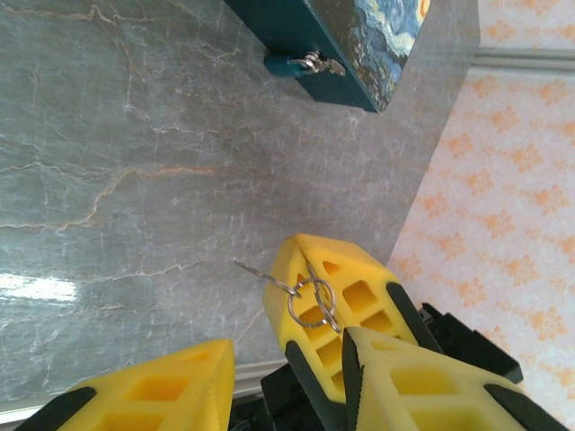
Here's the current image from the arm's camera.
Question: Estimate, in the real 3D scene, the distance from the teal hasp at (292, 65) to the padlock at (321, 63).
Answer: About 0.027 m.

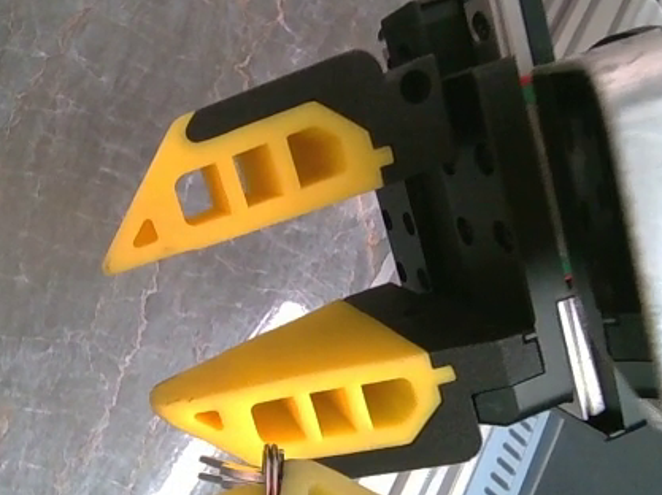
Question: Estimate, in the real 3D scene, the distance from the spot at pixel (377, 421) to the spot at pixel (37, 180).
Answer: About 0.222 m.

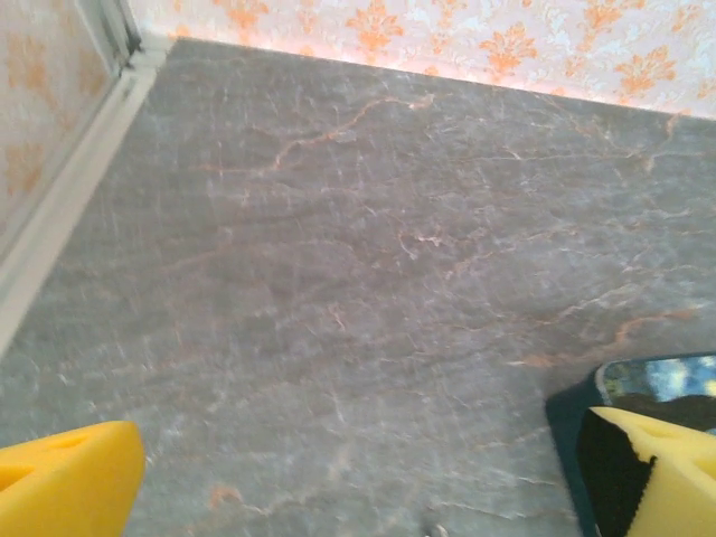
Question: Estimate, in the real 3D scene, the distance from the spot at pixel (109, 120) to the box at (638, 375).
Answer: About 0.490 m.

